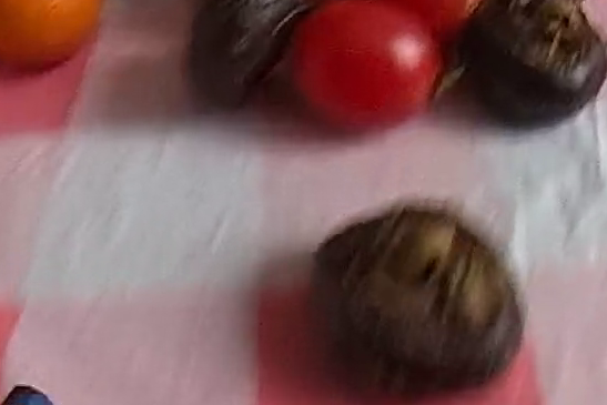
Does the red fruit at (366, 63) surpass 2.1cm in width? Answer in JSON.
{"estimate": true}
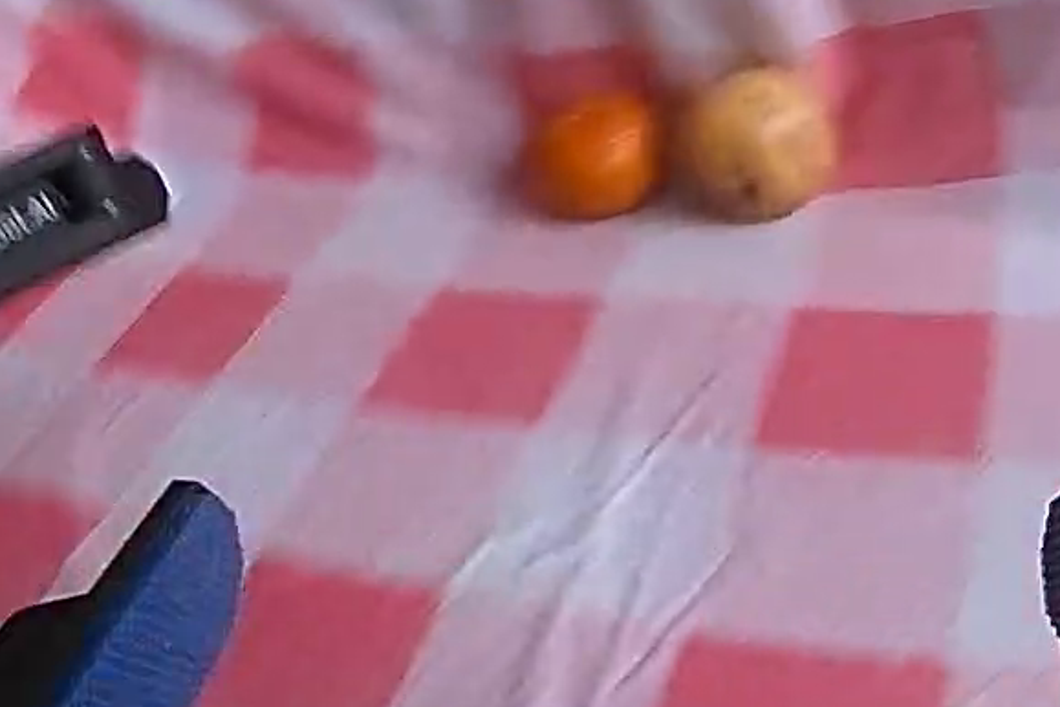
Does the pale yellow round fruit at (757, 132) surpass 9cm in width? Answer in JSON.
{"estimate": false}
